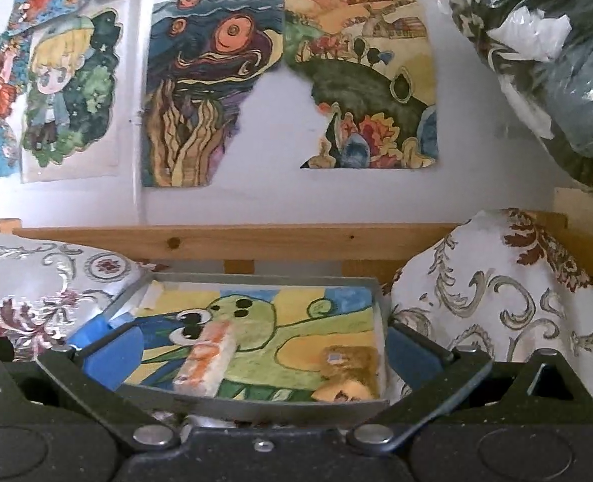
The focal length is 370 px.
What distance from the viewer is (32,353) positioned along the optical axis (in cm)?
35.3

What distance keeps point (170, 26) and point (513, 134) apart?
2.187ft

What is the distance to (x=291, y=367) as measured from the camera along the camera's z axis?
1.283 feet

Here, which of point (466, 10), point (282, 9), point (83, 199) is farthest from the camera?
point (83, 199)

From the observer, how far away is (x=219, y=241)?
0.582 metres

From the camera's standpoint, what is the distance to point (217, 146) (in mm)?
624

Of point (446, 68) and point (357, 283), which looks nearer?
point (357, 283)

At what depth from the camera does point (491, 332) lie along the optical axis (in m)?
0.315

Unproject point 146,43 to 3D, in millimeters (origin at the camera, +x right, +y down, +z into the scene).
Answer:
(-277, -375, 596)

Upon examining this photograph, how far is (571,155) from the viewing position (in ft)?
1.226

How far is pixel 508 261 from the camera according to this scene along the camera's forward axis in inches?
14.50

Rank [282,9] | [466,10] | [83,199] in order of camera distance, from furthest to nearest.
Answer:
1. [83,199]
2. [282,9]
3. [466,10]

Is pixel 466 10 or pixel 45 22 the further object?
pixel 45 22

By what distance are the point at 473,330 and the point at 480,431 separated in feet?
1.104

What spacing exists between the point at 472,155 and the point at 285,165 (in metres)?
0.335

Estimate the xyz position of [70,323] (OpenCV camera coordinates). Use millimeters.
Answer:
(-282, 106, 403)

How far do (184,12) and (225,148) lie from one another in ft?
0.930

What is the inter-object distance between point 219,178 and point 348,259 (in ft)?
0.849

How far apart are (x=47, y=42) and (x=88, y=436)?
88.0cm

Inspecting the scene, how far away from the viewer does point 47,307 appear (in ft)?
1.367

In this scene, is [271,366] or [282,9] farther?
[282,9]

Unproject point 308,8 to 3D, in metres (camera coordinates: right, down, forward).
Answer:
(0.029, -0.412, 0.575)

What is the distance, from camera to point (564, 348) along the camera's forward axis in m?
0.244
